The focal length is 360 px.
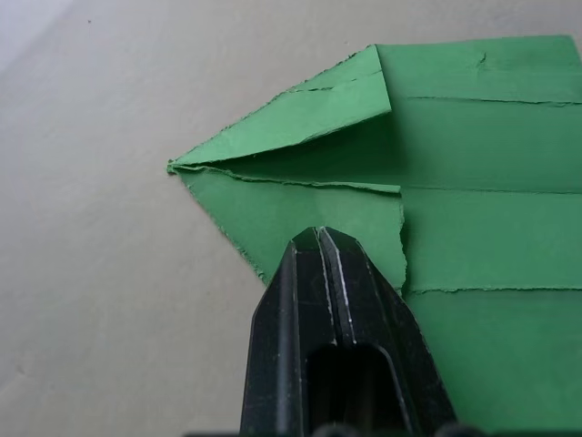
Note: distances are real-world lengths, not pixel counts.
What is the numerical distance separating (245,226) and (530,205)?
8.5 centimetres

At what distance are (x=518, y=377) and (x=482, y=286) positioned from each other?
0.023 m

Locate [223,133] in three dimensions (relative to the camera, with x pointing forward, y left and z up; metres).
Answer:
(0.120, 0.023, 0.028)

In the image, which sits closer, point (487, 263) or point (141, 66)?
point (487, 263)

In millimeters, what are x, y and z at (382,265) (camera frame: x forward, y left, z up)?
(97, -25, -13)

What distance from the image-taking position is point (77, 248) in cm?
10.5

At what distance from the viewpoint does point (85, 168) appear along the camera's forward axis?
117 mm

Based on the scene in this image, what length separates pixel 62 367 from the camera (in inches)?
3.54

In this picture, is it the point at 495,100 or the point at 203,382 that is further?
the point at 495,100

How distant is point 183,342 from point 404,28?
144mm

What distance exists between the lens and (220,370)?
89 millimetres

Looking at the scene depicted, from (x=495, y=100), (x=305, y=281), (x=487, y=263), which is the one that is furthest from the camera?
(x=495, y=100)

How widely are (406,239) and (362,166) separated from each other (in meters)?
0.027

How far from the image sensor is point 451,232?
0.334 feet

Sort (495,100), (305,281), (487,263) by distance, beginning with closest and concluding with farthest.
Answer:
(305,281) → (487,263) → (495,100)

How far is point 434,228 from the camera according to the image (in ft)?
0.336

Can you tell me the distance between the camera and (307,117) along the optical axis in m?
0.117

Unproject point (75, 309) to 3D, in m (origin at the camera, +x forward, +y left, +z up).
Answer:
(0.097, 0.059, -0.025)

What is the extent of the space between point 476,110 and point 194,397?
0.124 meters

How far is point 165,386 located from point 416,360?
0.204ft

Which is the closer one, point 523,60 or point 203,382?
point 203,382

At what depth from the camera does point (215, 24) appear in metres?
0.149

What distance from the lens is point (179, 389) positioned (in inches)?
3.44
